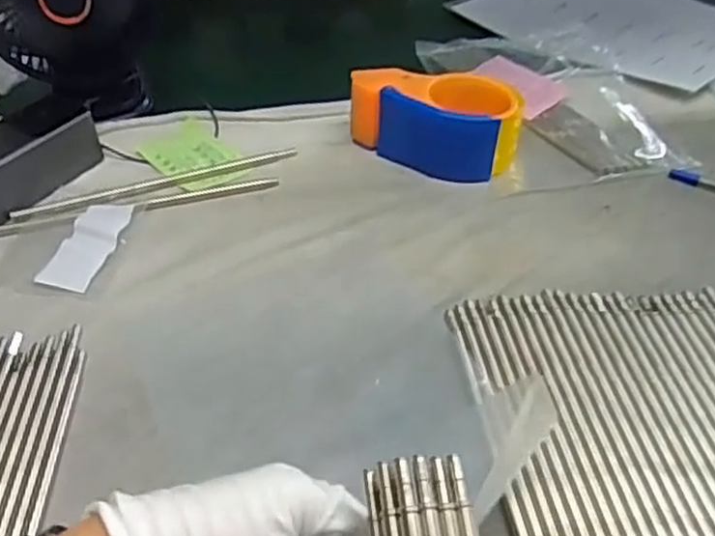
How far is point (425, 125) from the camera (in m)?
0.560
